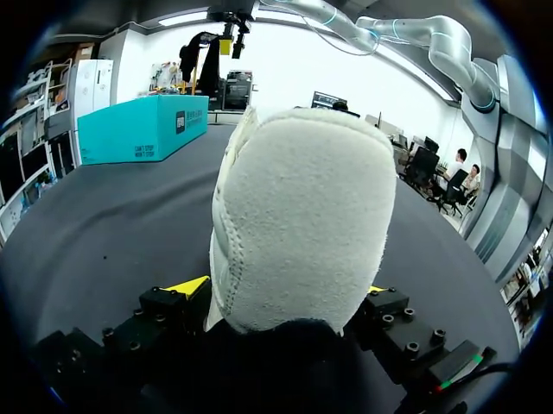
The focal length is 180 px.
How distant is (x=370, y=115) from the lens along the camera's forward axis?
8.814 feet

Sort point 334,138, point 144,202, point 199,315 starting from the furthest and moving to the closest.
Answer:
1. point 144,202
2. point 199,315
3. point 334,138

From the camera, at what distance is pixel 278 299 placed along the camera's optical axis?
0.173 ft

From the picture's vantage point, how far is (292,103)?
2587 mm

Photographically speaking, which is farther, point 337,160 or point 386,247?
point 386,247

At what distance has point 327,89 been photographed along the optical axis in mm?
2463

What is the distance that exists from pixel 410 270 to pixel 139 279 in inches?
10.51

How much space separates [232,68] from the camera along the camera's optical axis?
217.8cm

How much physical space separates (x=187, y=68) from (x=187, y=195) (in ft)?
7.332

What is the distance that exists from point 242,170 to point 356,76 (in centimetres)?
355.7

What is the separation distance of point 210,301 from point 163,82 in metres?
3.624

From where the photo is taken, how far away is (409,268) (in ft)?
0.524

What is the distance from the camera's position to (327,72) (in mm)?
2285

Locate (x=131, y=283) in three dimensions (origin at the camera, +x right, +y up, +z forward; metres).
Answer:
(-0.112, -0.057, 0.102)

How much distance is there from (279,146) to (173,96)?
40.2cm

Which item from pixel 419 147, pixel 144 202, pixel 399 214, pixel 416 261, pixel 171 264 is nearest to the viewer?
pixel 171 264

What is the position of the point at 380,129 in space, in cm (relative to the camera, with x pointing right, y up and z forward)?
(194.0, 150.0, 270.0)

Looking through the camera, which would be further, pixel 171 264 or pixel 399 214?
pixel 399 214

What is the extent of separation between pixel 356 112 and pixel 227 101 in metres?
2.193

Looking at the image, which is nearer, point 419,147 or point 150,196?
point 150,196

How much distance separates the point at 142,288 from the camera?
10.2cm

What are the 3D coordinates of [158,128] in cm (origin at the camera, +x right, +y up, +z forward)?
(-22.7, 16.1, 27.7)

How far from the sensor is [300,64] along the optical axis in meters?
2.209
